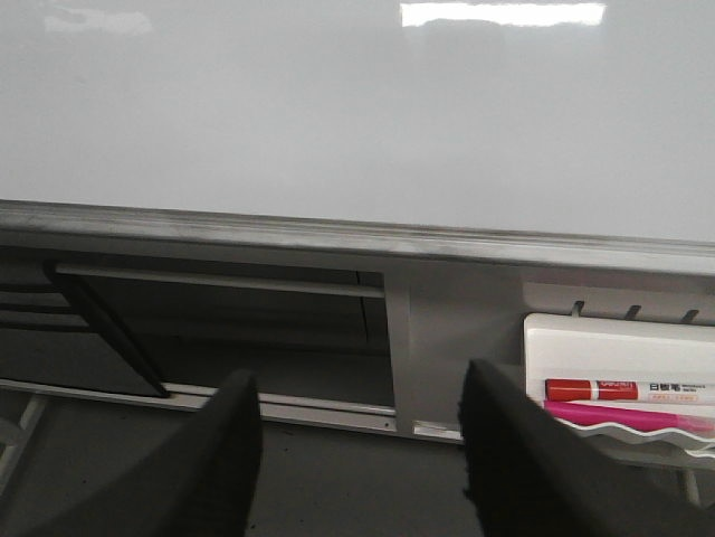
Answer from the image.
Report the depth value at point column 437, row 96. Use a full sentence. Point column 437, row 96 is at a depth of 29.2cm.
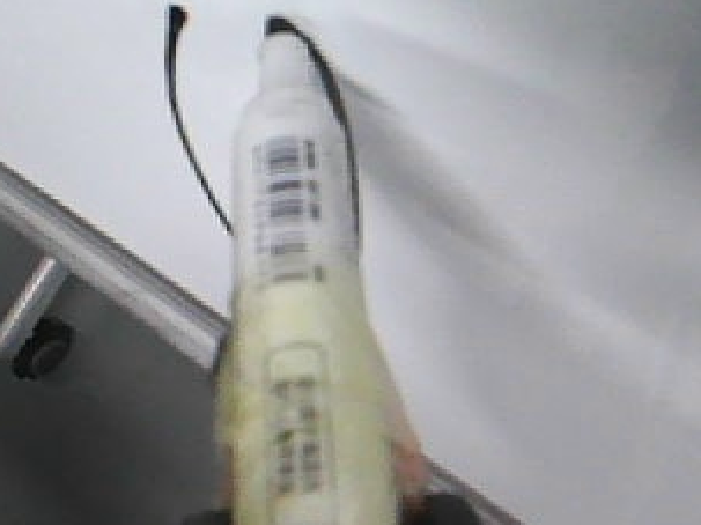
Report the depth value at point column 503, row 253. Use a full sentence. Point column 503, row 253 is at a depth of 16.4cm.
